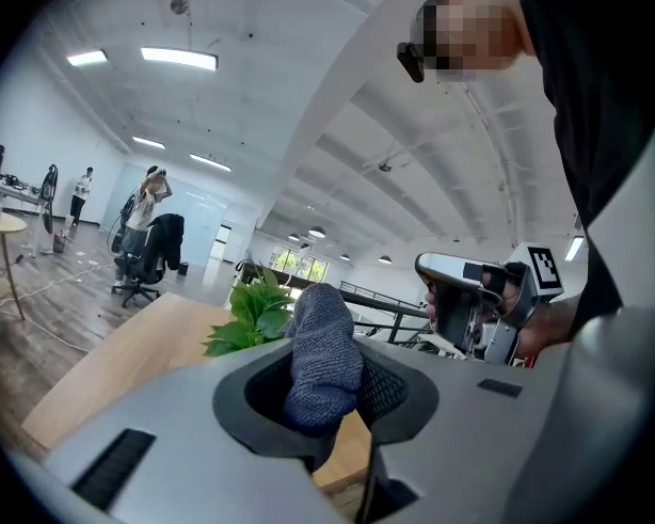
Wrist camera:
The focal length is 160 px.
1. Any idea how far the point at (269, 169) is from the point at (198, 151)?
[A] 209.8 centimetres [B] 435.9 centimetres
A
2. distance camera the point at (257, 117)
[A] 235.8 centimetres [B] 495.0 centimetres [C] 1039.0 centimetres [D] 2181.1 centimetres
A
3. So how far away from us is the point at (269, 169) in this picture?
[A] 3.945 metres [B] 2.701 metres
A
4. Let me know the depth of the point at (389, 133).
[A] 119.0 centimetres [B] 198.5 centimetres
B
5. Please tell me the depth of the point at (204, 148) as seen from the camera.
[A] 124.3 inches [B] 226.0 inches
A
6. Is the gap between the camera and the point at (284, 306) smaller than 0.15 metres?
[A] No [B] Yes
A
